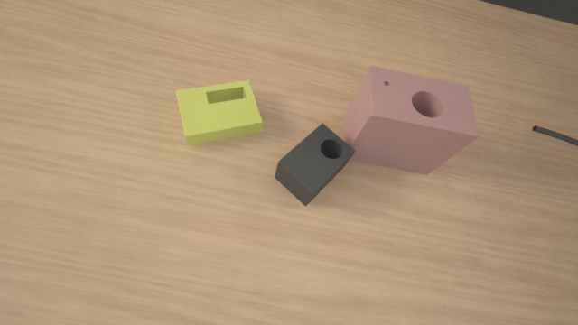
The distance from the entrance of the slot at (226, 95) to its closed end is 0.6 in.
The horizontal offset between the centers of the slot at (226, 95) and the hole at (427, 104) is 7.0 in.
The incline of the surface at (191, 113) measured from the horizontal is 0 deg.
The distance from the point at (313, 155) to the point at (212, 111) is 4.3 in.
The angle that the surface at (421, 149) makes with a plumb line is 0 deg.
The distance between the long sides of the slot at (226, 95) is 0.6 in.
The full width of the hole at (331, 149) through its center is 0.8 in.
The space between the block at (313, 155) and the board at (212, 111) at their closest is 1.8 in.
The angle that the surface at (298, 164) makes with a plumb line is 90 deg.
